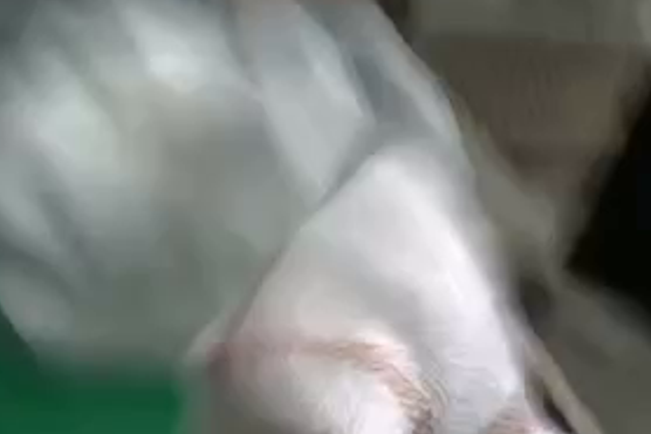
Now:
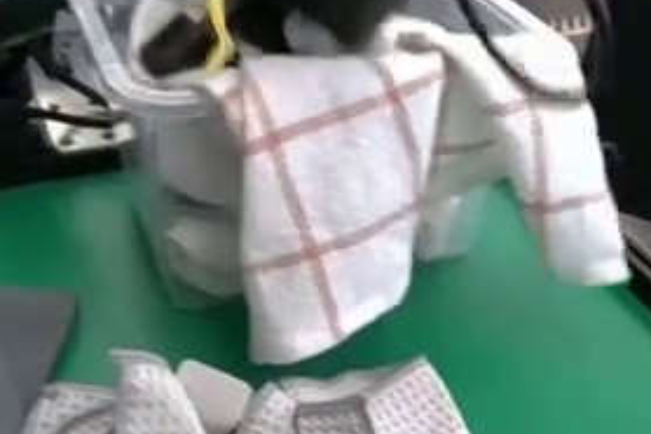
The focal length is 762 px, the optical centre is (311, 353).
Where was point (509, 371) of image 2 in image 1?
out of view
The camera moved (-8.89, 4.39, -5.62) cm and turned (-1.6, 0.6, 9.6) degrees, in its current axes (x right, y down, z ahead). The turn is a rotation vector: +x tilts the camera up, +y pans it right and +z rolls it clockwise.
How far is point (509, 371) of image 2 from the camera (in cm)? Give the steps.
In image 1: out of view, so can't triangulate
Depth by eye ~ 45.1 cm
